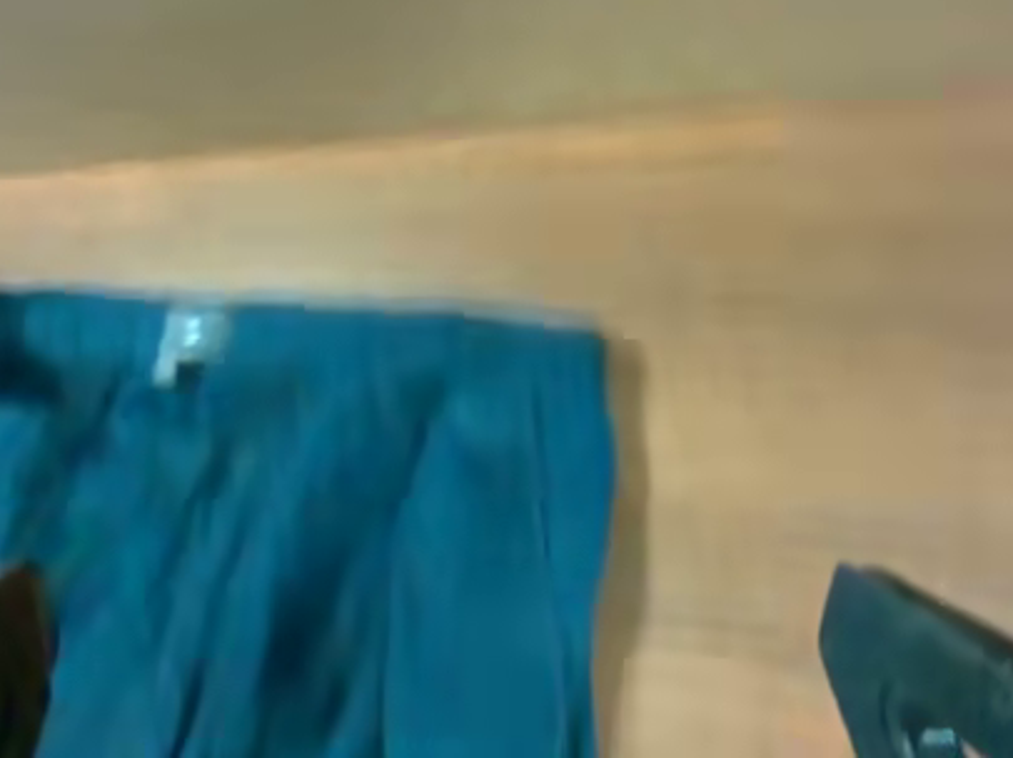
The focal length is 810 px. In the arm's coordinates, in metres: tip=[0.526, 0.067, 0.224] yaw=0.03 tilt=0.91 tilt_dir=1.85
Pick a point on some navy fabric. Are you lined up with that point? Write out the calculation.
Navy fabric: pixel (305, 522)
Going straight down, the gripper lands at: (653, 664)
Gap right in the image ≈ -0.142 m
Gap up in the image ≈ 0.057 m
Image right, in the arm's axes = (cos(yaw), sin(yaw)) = (cos(0.03), sin(0.03)) = (1.000, 0.030)
Image up, in the arm's axes = (-sin(yaw), cos(yaw)) = (-0.030, 1.000)
Move = gap right × image right + gap up × image up = -0.142 × (1.000, 0.030) + 0.057 × (-0.030, 1.000) = (-0.144, 0.053) m
Target = tip + move = (0.526, 0.067) + (-0.144, 0.053) = (0.382, 0.120) m
Length of the move = √((-0.144)² + 0.053²) = 0.153 m
Lined up (within 0.02 m)? 0.153 ≥ 0.02, so no
